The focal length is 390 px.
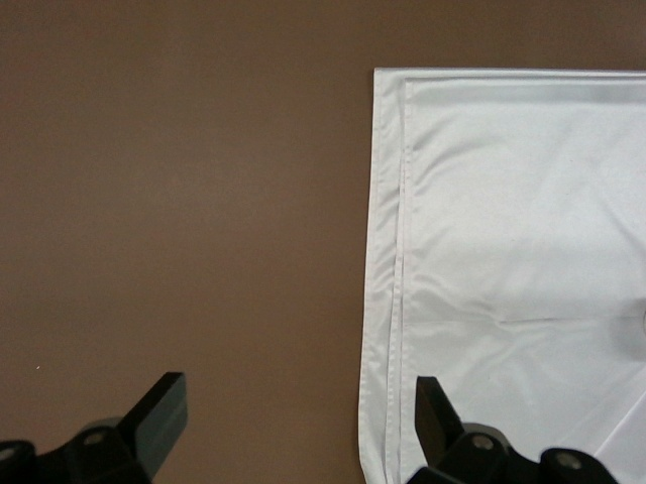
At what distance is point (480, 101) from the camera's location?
1.830ft

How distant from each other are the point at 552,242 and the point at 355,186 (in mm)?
302

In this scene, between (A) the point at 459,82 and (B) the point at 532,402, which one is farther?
(B) the point at 532,402

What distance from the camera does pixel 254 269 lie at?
23.30 inches

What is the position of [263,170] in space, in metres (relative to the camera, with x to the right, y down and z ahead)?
(-0.092, -0.112, 0.580)

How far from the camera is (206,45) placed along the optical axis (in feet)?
1.860

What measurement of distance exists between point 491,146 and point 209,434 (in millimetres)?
615

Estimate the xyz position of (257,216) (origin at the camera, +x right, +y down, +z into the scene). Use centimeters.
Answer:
(-10.2, -4.5, 58.5)

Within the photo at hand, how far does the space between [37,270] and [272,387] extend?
0.407 metres

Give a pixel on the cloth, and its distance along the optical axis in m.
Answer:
(505, 222), 0.573 m

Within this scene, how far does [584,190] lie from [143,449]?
0.638m

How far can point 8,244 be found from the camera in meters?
0.600

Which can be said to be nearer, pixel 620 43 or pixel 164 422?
pixel 164 422

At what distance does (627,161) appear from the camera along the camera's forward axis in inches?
22.03

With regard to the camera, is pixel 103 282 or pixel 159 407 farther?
pixel 103 282

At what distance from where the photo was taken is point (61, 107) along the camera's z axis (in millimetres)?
580

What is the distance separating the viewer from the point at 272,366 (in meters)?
0.604

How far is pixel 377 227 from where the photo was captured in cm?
58.0
